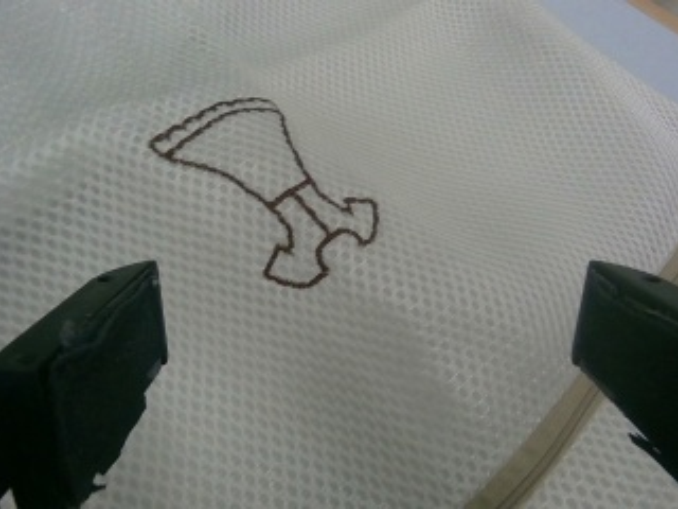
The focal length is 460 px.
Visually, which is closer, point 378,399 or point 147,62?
point 378,399

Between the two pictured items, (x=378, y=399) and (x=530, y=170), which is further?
(x=530, y=170)

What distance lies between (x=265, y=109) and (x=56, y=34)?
81mm

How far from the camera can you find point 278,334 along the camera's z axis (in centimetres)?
14.4

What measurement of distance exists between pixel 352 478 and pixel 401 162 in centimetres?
11.6

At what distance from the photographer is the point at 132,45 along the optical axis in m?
0.17

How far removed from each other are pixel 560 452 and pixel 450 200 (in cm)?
9.4

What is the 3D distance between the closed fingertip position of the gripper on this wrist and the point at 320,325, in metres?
0.04

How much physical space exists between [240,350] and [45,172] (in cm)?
7.9

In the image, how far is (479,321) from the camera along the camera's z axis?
0.16 metres

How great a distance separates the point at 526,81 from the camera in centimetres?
22.1

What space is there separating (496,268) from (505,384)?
0.04 m

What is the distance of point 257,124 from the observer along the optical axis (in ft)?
0.54

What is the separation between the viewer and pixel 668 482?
143 mm

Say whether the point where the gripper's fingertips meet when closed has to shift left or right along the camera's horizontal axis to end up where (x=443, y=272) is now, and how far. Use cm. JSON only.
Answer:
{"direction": "right", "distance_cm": 3.0}

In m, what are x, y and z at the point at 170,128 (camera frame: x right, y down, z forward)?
(-0.056, -0.042, 0.152)

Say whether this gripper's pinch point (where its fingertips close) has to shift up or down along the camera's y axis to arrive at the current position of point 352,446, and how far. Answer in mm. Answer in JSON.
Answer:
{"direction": "down", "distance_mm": 50}

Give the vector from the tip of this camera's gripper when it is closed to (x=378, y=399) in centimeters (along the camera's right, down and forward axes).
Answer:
(0.5, 3.8, 2.9)

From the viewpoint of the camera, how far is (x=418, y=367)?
0.15 m

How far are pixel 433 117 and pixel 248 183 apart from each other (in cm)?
9.4

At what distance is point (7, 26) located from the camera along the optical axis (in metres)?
0.17

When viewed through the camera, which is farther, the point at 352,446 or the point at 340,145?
the point at 340,145

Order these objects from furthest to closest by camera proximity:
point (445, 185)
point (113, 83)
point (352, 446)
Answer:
1. point (445, 185)
2. point (113, 83)
3. point (352, 446)

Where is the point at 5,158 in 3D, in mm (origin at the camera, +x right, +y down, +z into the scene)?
(-101, -29, 137)

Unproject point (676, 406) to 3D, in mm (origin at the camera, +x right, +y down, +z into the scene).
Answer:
(51, 23, 70)

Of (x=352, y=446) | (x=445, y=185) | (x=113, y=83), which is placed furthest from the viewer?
(x=445, y=185)

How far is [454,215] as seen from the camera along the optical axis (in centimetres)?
17.7
